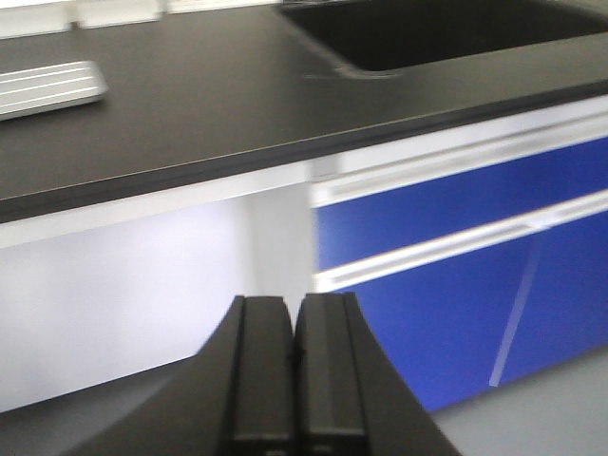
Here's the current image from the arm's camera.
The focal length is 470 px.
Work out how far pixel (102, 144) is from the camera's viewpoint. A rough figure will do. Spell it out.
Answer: four hundred seventy-nine millimetres
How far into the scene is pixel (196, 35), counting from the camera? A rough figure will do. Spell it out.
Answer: seven hundred eighty-one millimetres
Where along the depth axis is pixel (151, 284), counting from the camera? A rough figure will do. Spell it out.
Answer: one thousand ninety-nine millimetres
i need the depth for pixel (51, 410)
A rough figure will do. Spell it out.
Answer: one thousand one hundred ninety-nine millimetres
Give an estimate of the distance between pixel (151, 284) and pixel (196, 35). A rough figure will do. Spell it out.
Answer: five hundred eighty-eight millimetres
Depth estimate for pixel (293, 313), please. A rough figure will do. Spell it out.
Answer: eight hundred forty-one millimetres
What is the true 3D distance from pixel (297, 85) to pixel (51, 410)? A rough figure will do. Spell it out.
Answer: one thousand ninety-nine millimetres
